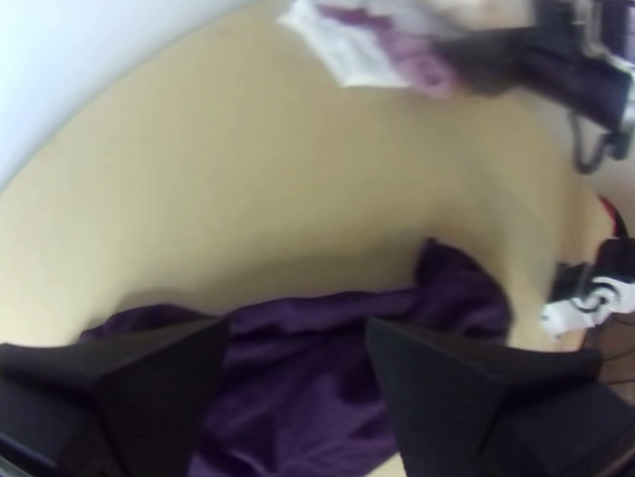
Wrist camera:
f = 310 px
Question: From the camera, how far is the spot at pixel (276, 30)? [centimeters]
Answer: 41.5

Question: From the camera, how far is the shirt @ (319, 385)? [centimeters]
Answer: 23.0

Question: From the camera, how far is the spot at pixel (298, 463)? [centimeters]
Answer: 22.8

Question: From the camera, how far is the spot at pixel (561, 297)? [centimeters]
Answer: 31.3

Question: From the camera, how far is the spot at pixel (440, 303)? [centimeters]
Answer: 26.0

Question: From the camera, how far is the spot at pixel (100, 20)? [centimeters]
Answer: 31.1

